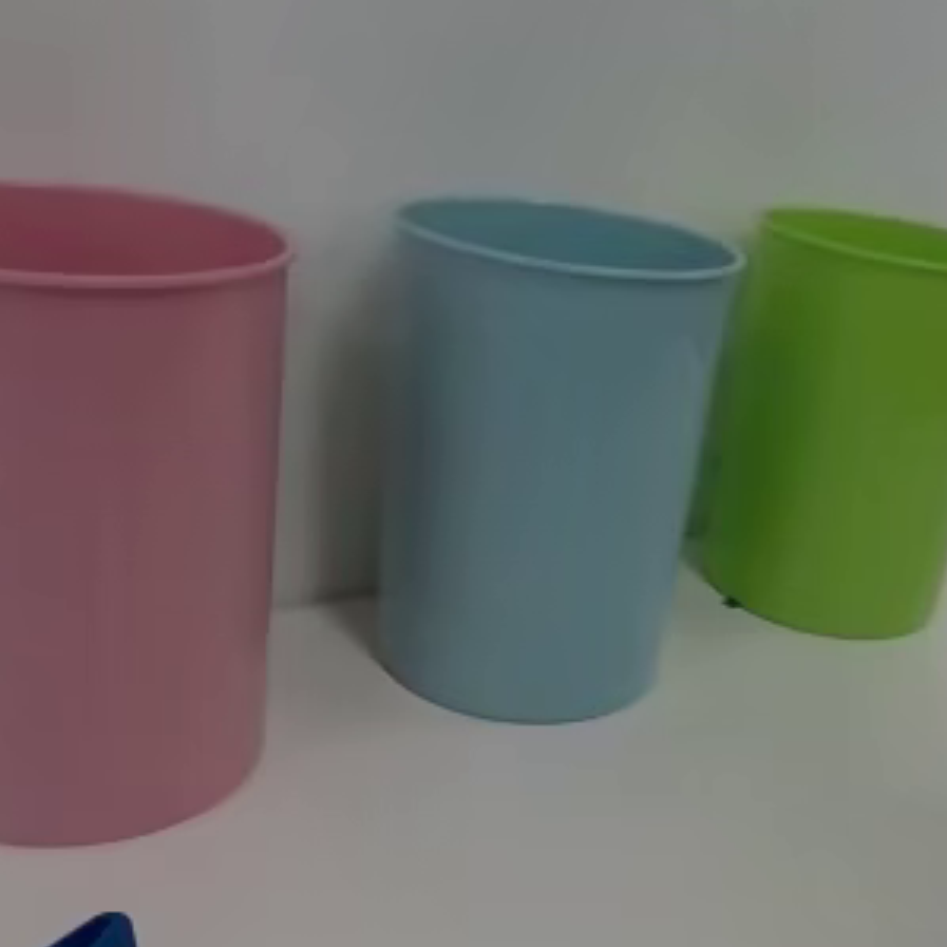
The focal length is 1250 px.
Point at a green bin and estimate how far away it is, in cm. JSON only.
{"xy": [856, 419], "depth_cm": 68.7}
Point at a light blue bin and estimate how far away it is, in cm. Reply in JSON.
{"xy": [536, 451], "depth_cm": 54.7}
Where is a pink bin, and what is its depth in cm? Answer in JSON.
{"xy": [55, 502], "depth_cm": 42.2}
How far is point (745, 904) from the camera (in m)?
0.509
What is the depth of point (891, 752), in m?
0.632
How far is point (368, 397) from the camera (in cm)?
65.9
